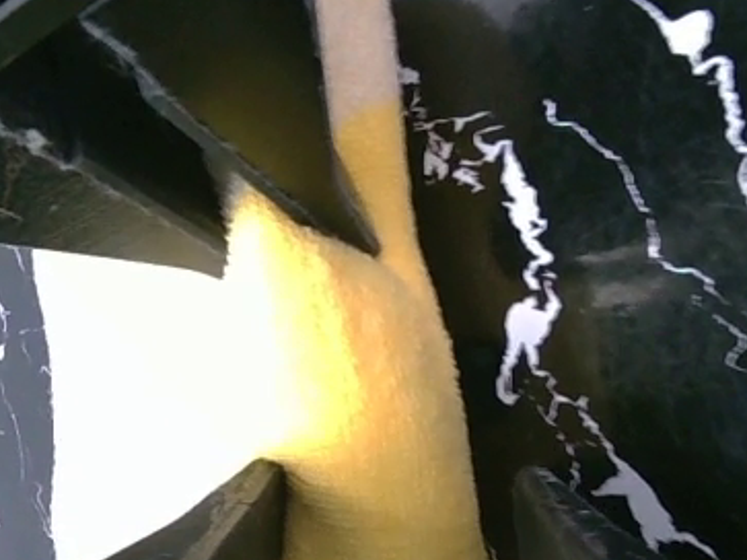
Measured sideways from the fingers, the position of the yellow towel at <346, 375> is 0.3 inches to the left.
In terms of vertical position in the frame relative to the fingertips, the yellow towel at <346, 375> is further up.
